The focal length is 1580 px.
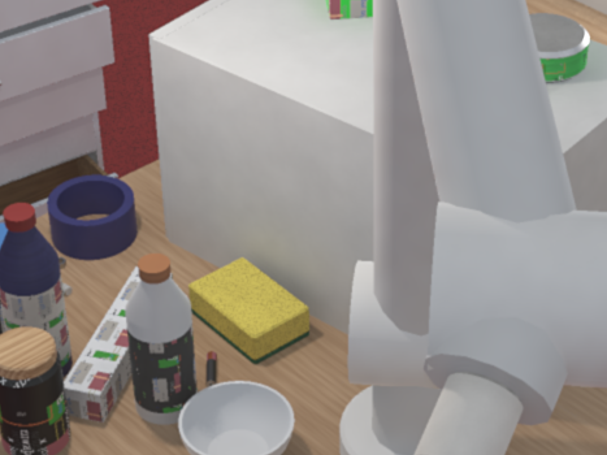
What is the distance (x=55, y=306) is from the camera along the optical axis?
1549mm

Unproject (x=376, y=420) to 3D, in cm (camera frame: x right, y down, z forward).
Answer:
(6.7, 17.9, 146.7)

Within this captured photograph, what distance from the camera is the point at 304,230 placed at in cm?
161.4

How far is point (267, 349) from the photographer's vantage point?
161.2 cm

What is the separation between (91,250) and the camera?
5.738 ft

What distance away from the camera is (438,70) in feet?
3.35

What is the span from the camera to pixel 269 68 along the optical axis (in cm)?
157.5

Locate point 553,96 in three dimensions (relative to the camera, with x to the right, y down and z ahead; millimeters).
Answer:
(241, -126, 1524)

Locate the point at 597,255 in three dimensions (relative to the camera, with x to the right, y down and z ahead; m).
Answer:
(0.176, 0.017, 0.951)

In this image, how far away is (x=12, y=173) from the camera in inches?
115.38

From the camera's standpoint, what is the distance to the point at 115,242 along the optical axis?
5.754 ft

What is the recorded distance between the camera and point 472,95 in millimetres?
1003
